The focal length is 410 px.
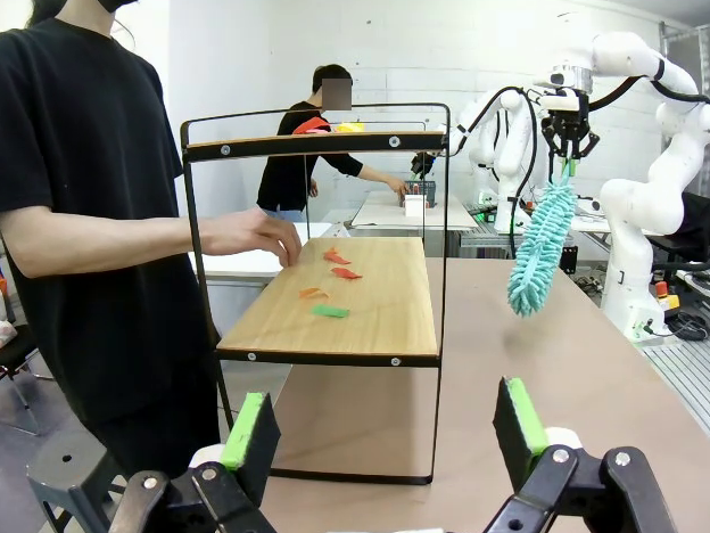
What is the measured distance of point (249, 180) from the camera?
9.093 ft

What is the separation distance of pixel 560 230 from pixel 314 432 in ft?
1.73

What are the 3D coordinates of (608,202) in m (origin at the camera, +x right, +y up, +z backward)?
(0.651, 0.167, -0.914)

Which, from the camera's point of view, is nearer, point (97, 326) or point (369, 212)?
point (97, 326)

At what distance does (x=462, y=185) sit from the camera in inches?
117.65

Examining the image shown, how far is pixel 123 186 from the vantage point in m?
0.48

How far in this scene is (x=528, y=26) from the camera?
2897mm

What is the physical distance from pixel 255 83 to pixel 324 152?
2.93 m

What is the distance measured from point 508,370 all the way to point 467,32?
3.29 m

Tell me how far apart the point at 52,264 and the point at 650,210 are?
1.10 meters

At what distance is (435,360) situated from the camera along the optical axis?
13.13 inches

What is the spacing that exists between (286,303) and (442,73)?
3.26 meters

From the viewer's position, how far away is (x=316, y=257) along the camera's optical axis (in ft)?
1.95

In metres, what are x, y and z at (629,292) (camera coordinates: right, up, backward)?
(0.679, -0.061, -0.860)

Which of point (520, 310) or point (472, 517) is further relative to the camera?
point (520, 310)

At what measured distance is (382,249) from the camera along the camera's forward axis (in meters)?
0.63

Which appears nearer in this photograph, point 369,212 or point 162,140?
point 162,140

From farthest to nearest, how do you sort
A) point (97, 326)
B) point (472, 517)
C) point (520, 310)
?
point (520, 310), point (97, 326), point (472, 517)

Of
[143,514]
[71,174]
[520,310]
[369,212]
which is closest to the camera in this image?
[143,514]

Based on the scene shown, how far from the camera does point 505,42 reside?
9.768ft

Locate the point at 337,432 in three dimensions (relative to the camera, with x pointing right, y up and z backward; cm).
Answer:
(-2.1, -20.0, -47.1)

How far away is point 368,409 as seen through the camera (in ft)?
1.69

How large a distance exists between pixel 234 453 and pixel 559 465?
8.5cm
